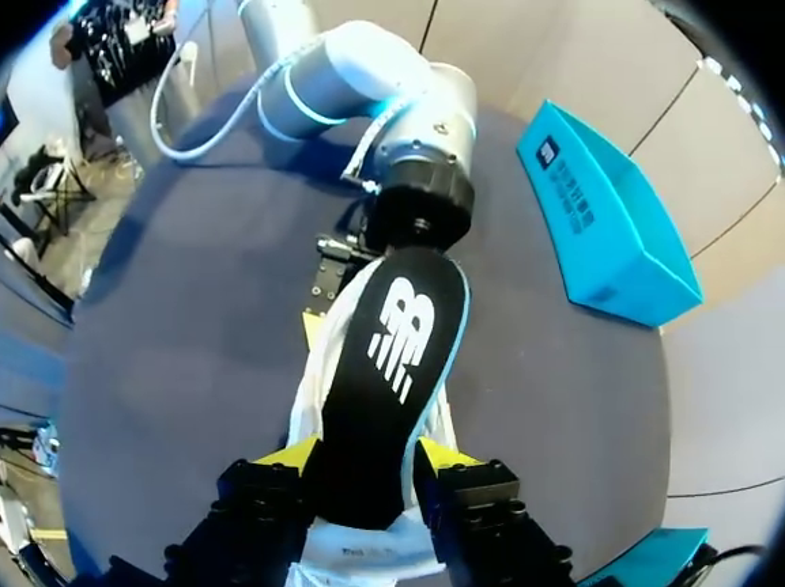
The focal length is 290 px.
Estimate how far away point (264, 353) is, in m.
0.24
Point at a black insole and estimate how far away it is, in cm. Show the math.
Pixel: (407, 325)
Edges: (336, 370), (431, 402)
Size in the image = √((431 - 336)² + (402 - 370)²) = 100 px
Actual size ≈ 5.6 cm
Depth = focal length · actual size / size in the image = 290 · 5.6 / 100 = 16.2 cm
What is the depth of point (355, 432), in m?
0.15
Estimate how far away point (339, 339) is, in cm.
17.0
